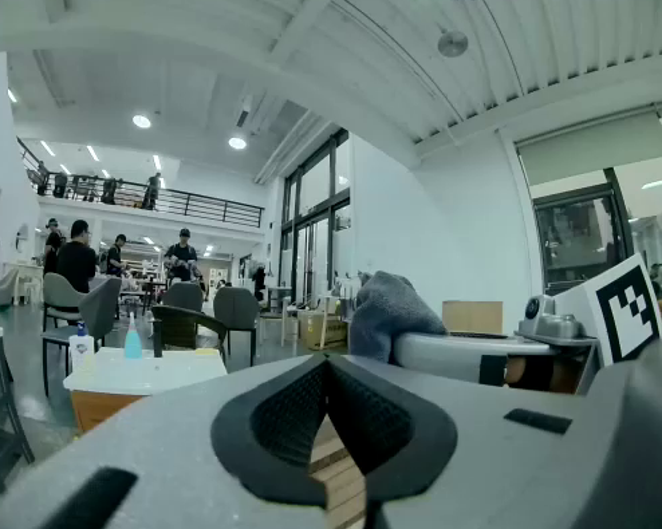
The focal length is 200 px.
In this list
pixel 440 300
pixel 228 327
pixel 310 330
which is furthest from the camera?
pixel 310 330

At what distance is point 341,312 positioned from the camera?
2.81 metres

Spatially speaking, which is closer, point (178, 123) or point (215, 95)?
point (215, 95)

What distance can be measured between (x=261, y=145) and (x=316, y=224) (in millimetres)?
3325

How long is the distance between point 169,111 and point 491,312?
746.6 centimetres

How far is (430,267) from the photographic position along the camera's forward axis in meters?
2.21

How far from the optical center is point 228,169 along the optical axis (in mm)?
5923

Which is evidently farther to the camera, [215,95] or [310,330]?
[215,95]

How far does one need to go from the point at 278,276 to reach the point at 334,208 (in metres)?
2.88

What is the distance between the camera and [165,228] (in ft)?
15.79

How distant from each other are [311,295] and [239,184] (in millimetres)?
4720

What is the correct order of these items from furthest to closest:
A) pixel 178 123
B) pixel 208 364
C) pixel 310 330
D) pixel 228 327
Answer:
pixel 178 123, pixel 310 330, pixel 228 327, pixel 208 364

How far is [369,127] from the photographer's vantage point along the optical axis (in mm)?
1778

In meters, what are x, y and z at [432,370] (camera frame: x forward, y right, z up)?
(0.116, 0.065, -0.069)

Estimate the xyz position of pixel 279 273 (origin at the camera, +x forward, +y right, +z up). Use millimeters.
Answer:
(6012, -1565, -292)

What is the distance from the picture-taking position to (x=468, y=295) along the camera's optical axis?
6.057 ft

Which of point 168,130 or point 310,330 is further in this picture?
point 168,130

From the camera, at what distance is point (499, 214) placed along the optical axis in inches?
63.88

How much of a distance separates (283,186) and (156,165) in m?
4.16

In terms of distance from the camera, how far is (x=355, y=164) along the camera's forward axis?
3.37 meters

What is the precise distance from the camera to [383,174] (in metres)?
2.84

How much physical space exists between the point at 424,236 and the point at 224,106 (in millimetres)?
5440

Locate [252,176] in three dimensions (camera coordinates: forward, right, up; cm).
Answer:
(640.4, -273.5, 309.2)
